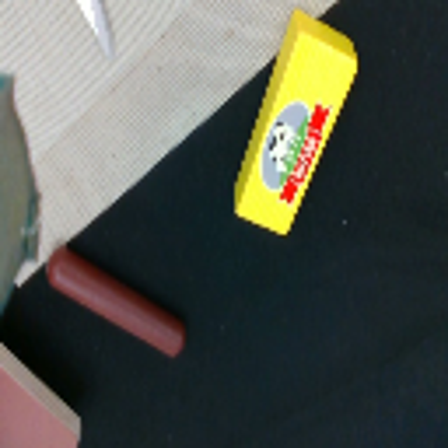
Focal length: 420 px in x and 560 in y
Report the vector from the camera to the reddish-brown sausage as three numbers in cm, with axes x right, y down, z forward. (-10.2, 2.3, 28.9)
